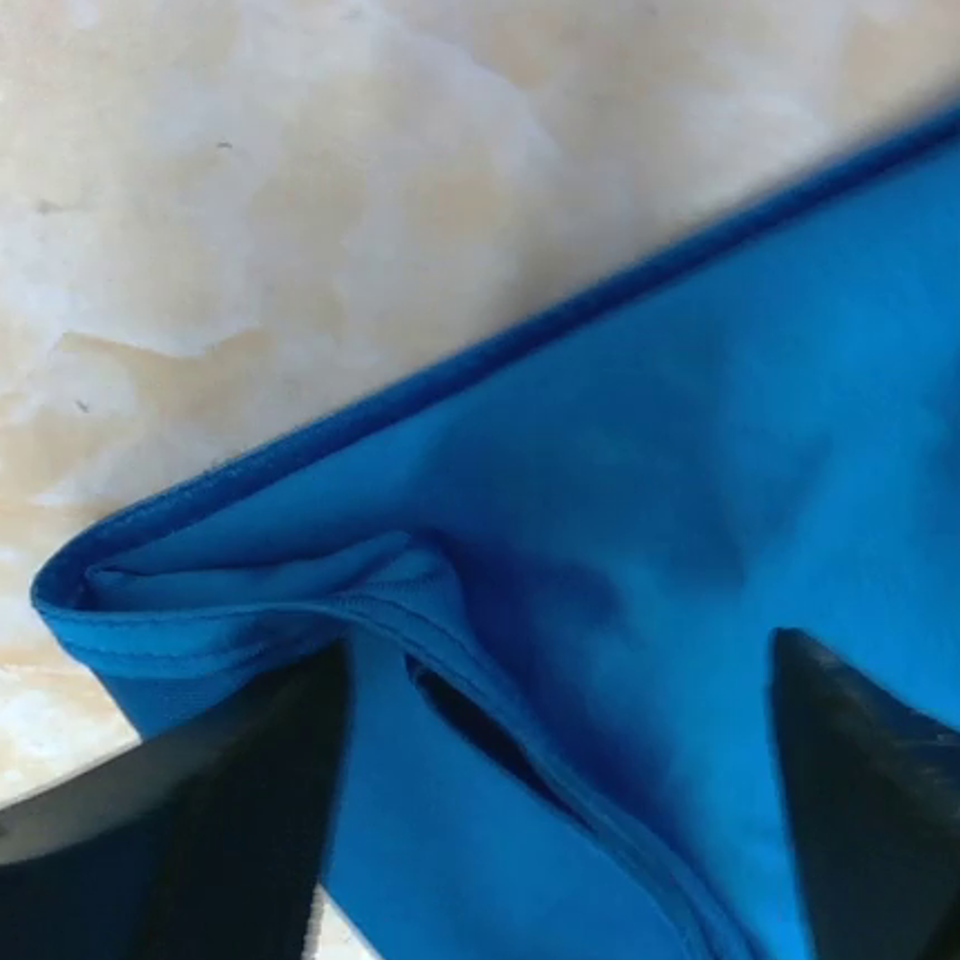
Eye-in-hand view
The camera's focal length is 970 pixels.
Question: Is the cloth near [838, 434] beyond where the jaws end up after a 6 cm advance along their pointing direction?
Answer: no

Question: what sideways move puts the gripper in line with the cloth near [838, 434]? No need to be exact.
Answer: 4 cm right

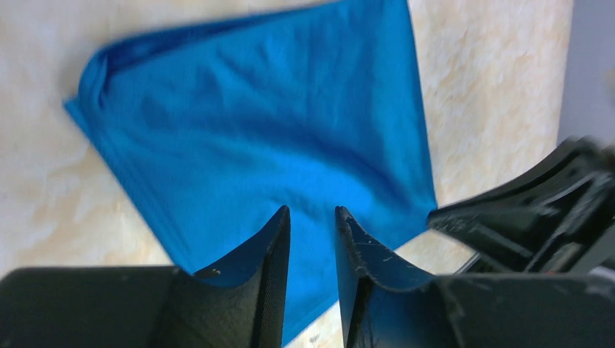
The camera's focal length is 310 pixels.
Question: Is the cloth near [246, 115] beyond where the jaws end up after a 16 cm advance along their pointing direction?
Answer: no

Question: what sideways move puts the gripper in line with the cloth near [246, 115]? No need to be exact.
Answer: 4 cm left

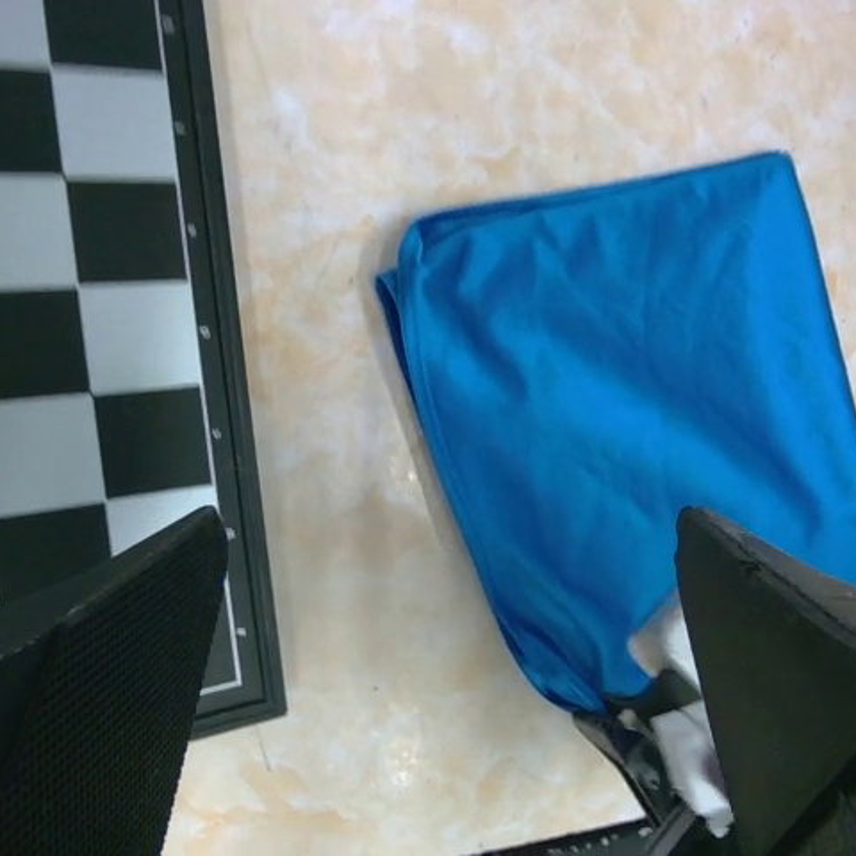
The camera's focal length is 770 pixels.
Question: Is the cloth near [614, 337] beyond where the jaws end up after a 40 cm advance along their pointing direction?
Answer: no

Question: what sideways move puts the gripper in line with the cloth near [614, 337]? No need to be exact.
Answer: 8 cm right

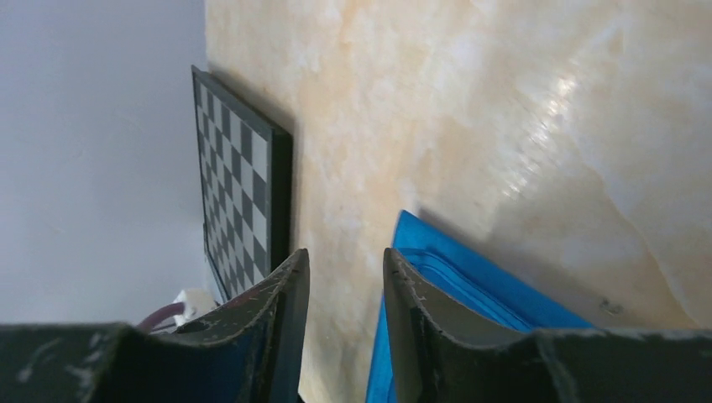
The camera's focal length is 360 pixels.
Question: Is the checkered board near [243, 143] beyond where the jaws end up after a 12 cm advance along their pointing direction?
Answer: yes

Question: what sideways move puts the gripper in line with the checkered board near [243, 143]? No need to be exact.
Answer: 10 cm left

